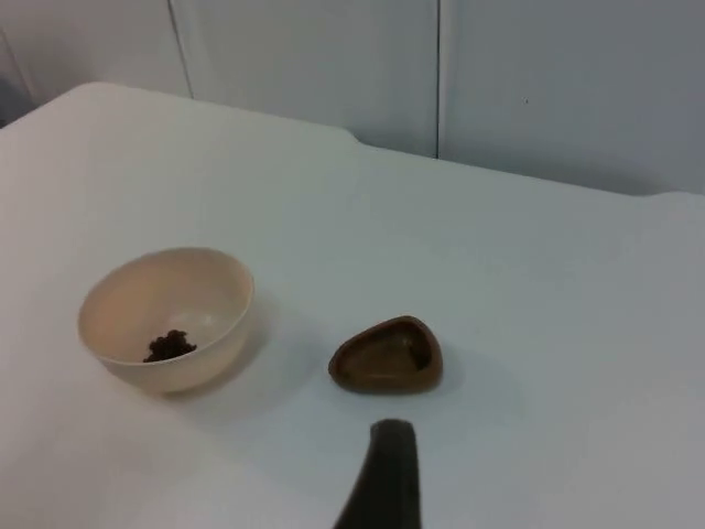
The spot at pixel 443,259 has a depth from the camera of 688 millimetres.
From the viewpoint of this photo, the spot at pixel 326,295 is 657 millimetres away.
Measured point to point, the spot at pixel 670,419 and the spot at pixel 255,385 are 332 millimetres apart.
